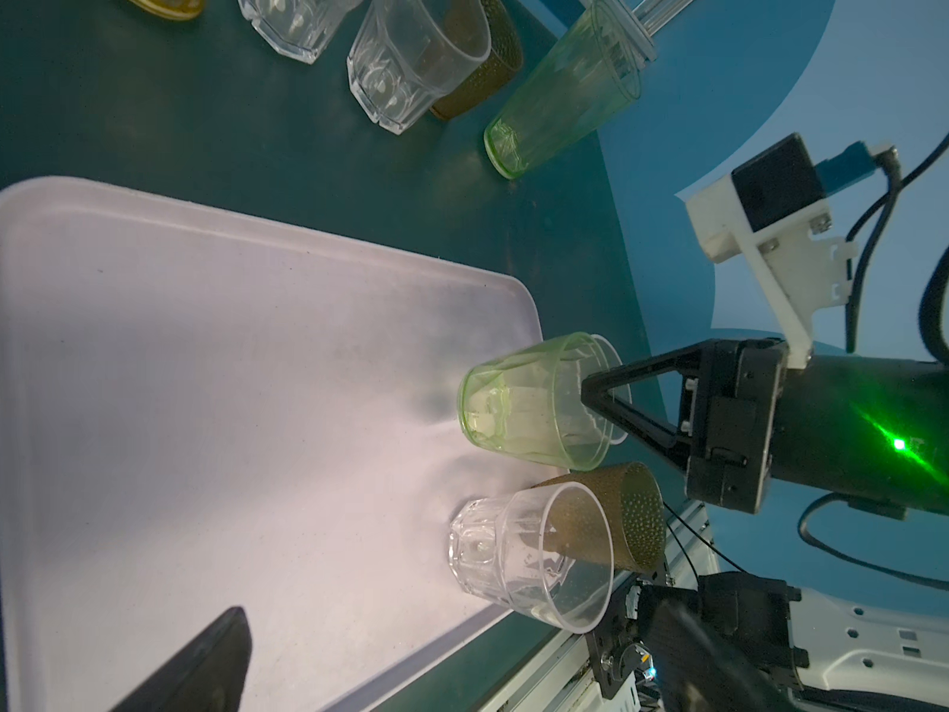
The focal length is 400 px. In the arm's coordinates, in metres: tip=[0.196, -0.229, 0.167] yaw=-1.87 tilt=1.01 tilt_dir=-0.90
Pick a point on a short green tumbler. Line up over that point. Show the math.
Short green tumbler: pixel (530, 401)
Where the gripper would land: (245, 570)
Error right in the picture ≈ 0.114 m
Error up in the picture ≈ 0.082 m
Picture right, in the arm's axes = (cos(yaw), sin(yaw)) = (cos(-1.87), sin(-1.87)) = (-0.295, -0.956)
Picture up, in the arm's axes = (-sin(yaw), cos(yaw)) = (0.956, -0.295)
Move = error right · picture right + error up · picture up = 0.114 · (-0.295, -0.956) + 0.082 · (0.956, -0.295) = (0.045, -0.133) m
New position = tip + move = (0.196, -0.229) + (0.045, -0.133) = (0.241, -0.362) m
Distance to move = √(0.045² + (-0.133)²) = 0.140 m
Lined up before moving (within 0.02 m)? 0.140 ≥ 0.02, so no
